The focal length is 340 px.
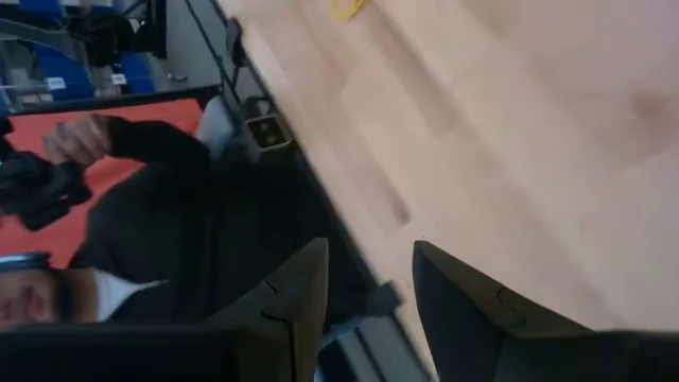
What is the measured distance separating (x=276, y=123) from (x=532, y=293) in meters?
0.30

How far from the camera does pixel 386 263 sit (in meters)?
0.34

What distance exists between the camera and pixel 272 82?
41.1 cm

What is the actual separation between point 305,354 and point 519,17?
0.654 ft

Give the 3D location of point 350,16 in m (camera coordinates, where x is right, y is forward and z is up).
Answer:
(0.008, 0.279, 0.144)

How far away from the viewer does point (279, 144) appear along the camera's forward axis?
0.38m

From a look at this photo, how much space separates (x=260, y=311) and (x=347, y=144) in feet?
0.92

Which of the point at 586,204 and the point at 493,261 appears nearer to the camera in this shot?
the point at 586,204

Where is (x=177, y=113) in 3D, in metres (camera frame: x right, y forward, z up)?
(-1.076, 2.257, 0.526)

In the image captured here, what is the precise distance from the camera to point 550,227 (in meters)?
0.20

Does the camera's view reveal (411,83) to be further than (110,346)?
Yes

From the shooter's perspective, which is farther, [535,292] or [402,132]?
[402,132]

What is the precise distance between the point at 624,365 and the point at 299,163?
0.38 metres

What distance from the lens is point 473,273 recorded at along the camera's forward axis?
0.08 m

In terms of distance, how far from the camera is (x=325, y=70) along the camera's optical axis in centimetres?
32.6

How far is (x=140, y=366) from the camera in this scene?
35mm

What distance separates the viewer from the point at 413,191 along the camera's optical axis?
281mm
